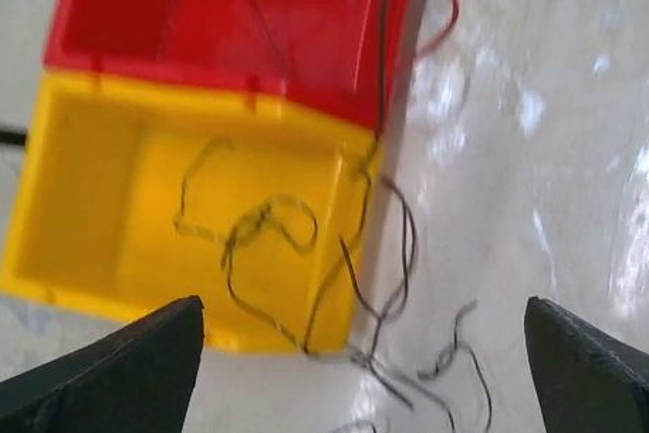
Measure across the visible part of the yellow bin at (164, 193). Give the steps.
True span ≈ 18.0 cm
Edges: (22, 171), (359, 248)
Span in pixels = √((359 - 22)² + (248 - 171)²) = 346 px
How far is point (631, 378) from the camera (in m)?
0.09
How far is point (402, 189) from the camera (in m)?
0.33
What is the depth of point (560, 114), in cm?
31.6
